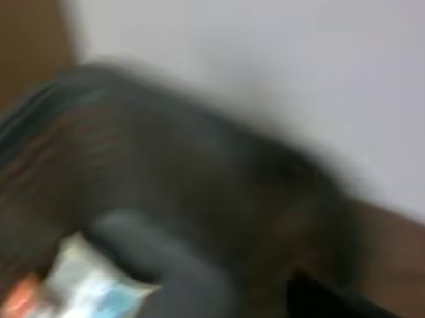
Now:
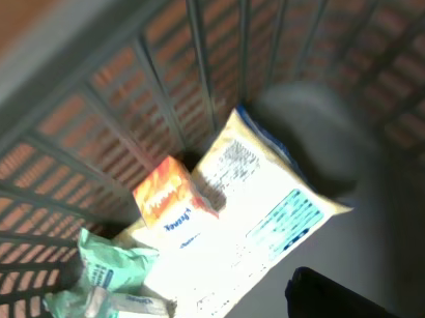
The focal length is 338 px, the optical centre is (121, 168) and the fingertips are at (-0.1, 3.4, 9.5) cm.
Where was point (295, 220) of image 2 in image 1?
[119, 305]
